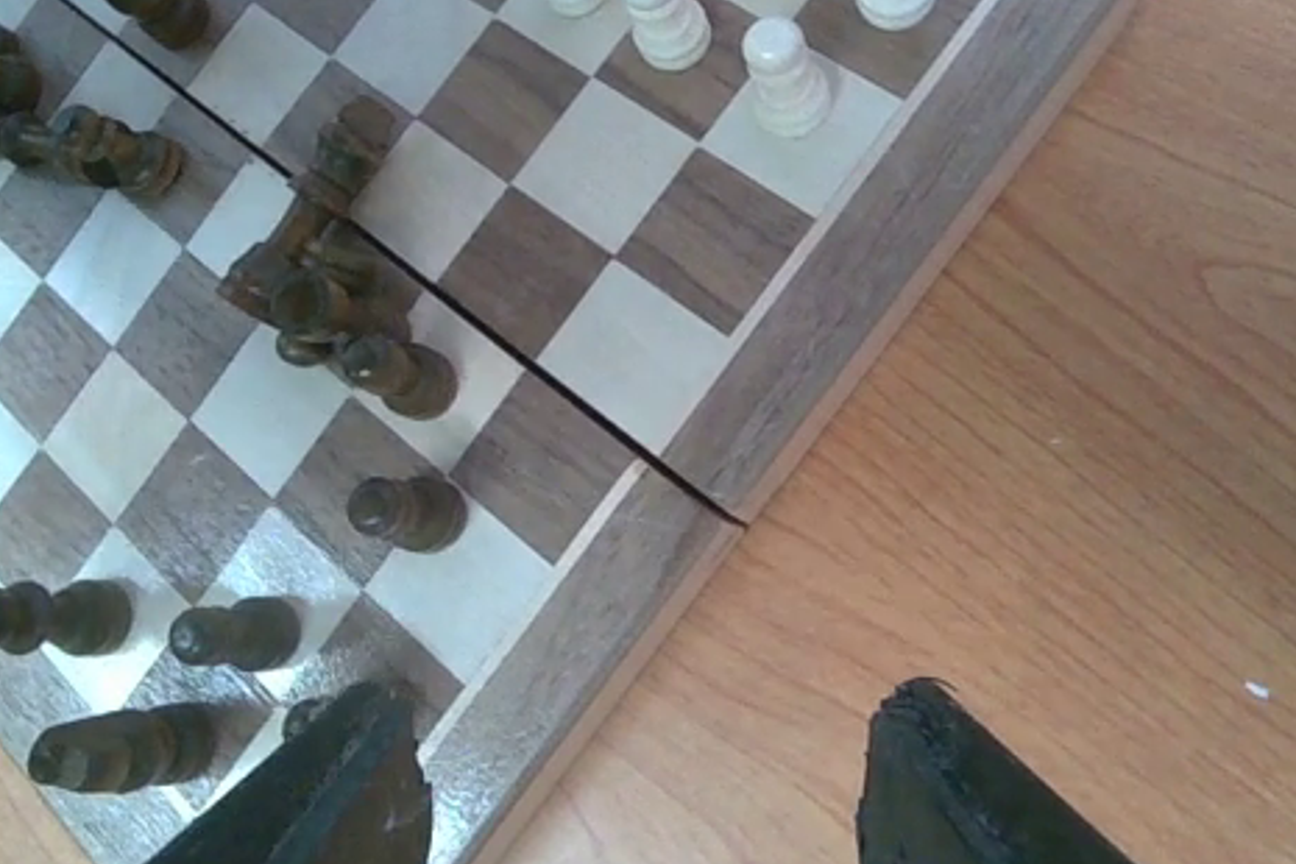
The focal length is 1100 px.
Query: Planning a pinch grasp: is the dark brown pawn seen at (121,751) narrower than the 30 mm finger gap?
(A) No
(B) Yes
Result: B
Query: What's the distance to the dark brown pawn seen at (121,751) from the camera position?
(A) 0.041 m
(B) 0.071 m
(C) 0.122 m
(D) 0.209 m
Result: D
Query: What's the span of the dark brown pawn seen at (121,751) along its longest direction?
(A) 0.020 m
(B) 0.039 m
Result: B
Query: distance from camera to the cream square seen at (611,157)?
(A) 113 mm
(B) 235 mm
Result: B
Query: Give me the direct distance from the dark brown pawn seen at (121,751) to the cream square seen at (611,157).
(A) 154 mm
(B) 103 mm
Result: A
